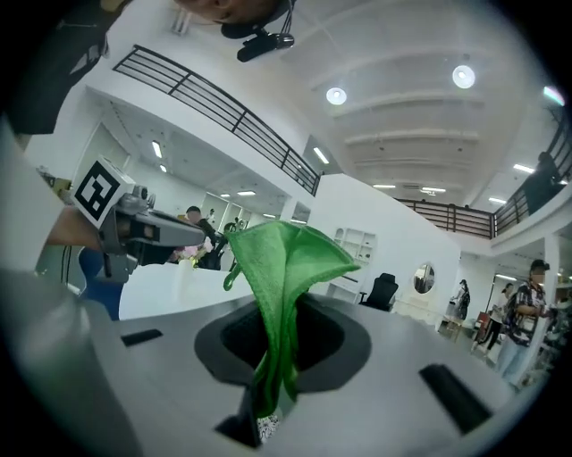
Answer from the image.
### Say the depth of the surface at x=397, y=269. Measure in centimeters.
216.9

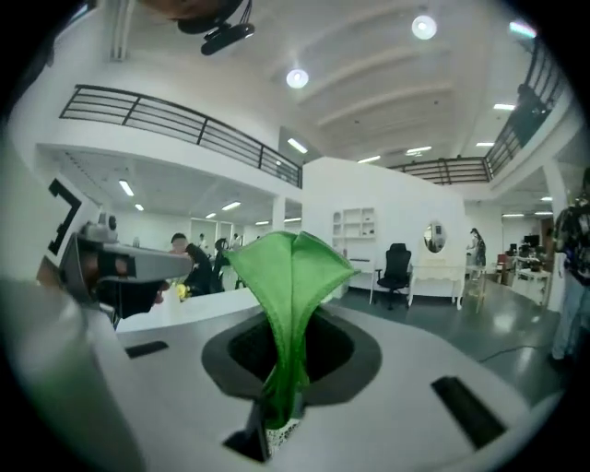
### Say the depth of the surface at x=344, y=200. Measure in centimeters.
312.6

